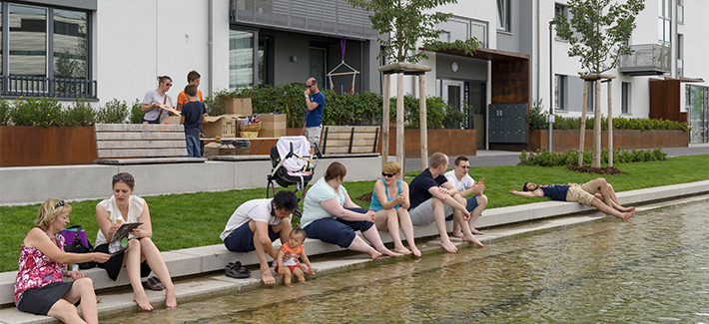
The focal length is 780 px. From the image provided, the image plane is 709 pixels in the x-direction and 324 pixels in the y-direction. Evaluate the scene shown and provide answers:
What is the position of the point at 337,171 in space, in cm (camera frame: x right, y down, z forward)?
(-19, 11, 871)

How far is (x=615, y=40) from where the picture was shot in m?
20.5

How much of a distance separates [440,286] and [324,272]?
128 cm

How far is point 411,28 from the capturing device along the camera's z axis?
13.1 metres

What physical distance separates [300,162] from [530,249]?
320 centimetres

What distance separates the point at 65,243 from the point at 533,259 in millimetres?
5198

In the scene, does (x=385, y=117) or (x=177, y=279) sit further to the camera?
(x=385, y=117)

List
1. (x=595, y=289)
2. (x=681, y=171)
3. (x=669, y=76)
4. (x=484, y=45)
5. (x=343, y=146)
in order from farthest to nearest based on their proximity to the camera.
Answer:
(x=669, y=76) → (x=484, y=45) → (x=681, y=171) → (x=343, y=146) → (x=595, y=289)

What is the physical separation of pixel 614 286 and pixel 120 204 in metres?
4.67

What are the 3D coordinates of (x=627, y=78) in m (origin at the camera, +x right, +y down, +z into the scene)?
(14.60, -4.48, 41.84)

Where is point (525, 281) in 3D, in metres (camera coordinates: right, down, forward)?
(1.70, 1.19, 7.78)

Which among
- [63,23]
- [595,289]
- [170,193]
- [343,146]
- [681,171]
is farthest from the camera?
[681,171]

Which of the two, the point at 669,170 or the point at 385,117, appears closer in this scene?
the point at 385,117

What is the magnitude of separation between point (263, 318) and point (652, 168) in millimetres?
18748

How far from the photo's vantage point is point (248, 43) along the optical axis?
22922 millimetres

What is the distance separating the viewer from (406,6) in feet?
43.0

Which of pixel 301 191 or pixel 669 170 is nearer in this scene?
pixel 301 191

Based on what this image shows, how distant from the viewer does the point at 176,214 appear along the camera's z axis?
1035cm

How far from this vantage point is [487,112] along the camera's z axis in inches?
1334

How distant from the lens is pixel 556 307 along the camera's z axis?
6598mm

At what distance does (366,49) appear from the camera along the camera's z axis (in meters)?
26.5

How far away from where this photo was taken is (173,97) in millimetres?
20156

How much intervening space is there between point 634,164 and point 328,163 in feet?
41.9
